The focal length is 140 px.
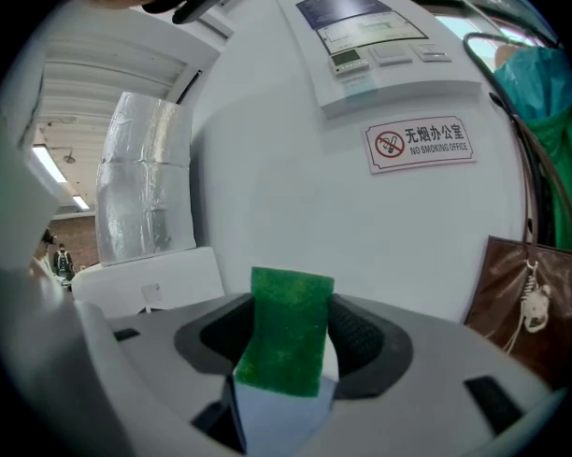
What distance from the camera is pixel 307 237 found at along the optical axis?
0.356 meters

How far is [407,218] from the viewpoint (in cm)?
23.2

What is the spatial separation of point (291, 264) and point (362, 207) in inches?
9.24

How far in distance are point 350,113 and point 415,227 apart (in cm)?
30.4

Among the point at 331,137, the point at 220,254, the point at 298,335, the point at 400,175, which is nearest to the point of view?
the point at 298,335

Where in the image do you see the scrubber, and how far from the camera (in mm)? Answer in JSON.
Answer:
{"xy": [285, 334], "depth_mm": 80}

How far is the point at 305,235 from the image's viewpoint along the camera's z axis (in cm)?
35.9

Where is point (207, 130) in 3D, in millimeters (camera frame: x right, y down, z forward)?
(-412, -505, 585)

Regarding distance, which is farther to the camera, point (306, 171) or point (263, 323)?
point (306, 171)

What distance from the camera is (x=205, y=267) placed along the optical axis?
47.7 centimetres

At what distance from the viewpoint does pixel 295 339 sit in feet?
0.258

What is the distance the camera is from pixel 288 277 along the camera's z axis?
0.306 ft

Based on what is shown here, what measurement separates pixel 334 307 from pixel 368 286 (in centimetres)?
26.6

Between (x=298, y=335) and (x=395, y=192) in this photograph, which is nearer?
(x=298, y=335)

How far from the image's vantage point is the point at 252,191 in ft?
1.439

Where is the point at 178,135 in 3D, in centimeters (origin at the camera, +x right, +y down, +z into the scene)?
(-47.2, -40.2, 45.6)

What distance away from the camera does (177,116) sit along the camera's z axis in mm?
439

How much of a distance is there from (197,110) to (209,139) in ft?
1.341
